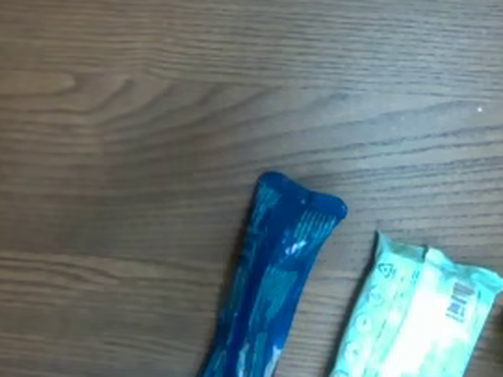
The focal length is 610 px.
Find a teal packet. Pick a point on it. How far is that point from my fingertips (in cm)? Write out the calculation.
Where the fingertips would meet: at (279, 323), depth ≈ 9.5 cm
Teal packet: at (424, 303), depth ≈ 37.5 cm
Forward = object depth - fingertip depth = 37.5 - 9.5 = 28.0 cm
Right of the fingertips ≈ 8.7 cm
Down from the fingertips ≈ 8.7 cm
Total distance = sqrt(forward^2 + right^2 + down^2) = sqrt(28.0^2 + 8.7^2 + 8.7^2) = 30.6 cm
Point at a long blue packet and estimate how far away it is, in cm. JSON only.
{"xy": [296, 216], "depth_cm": 37.8}
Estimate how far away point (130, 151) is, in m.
0.414
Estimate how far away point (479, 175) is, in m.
0.410
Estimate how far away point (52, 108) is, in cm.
41.7
